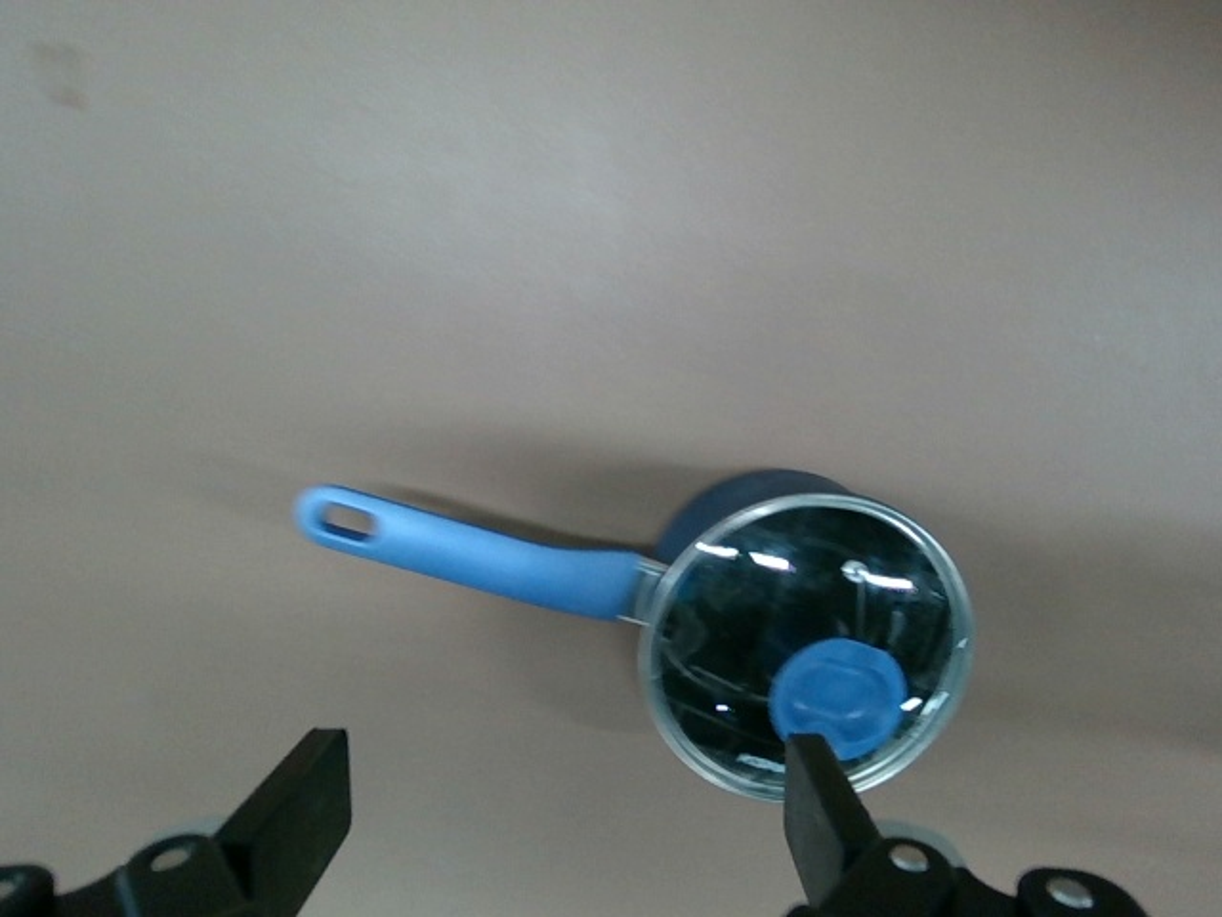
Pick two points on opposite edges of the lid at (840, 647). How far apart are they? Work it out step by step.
Actual size ≈ 17.3 cm
Endpoints: (642, 647), (970, 647)
Size in the image = 970 - 642 = 328 px
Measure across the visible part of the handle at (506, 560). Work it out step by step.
Actual size ≈ 16.8 cm
Endpoints: (296, 514), (637, 590)
Size in the image = √((637 - 296)² + (590 - 514)²) = 349 px
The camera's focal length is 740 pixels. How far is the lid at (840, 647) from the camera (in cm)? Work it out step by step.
Distance from the camera = focal length × actual size / size in the image = 740 × 17.3 / 328 = 39.0 cm
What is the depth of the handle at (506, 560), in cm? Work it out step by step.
Distance from the camera = focal length × actual size / size in the image = 740 × 16.8 / 349 = 35.6 cm
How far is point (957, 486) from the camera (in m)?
0.457
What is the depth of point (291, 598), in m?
0.449
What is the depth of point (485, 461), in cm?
43.8
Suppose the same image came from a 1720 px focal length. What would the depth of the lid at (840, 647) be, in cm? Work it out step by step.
Distance from the camera = focal length × actual size / size in the image = 1720 × 17.3 / 328 = 90.7 cm
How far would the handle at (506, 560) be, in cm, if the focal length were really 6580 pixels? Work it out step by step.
Distance from the camera = focal length × actual size / size in the image = 6580 × 16.8 / 349 = 316.7 cm
